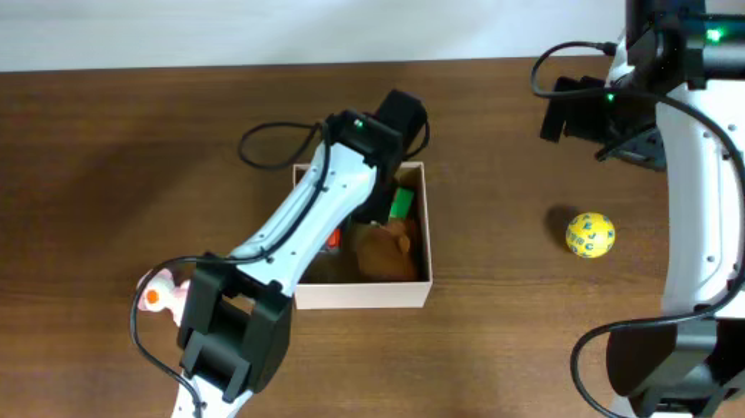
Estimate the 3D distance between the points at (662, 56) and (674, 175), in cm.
9.4
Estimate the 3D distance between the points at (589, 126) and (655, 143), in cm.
7.0
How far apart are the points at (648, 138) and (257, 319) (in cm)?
44.4
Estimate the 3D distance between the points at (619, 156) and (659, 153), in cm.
3.8
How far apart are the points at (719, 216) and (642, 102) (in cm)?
15.4
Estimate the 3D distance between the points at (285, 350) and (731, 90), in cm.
42.8
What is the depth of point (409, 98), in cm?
73.9
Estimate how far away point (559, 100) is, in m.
0.70
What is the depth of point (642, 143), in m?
0.68
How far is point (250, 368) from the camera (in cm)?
59.2
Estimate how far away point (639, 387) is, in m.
0.52
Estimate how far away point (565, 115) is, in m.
0.70
